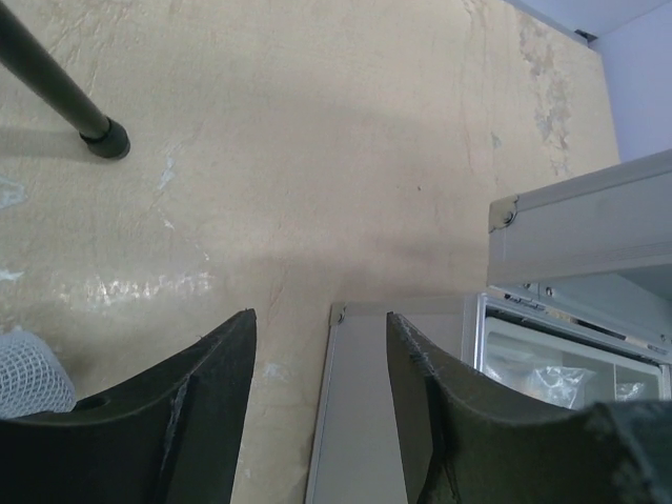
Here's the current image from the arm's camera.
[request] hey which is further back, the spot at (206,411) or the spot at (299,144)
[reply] spot at (299,144)
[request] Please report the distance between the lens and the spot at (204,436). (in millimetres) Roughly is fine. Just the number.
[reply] 91
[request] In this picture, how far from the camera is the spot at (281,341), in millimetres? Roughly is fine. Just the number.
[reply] 253
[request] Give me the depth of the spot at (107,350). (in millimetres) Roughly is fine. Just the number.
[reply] 200
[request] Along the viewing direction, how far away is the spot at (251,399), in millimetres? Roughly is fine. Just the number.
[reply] 237
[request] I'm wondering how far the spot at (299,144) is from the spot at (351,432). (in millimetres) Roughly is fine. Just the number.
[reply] 186
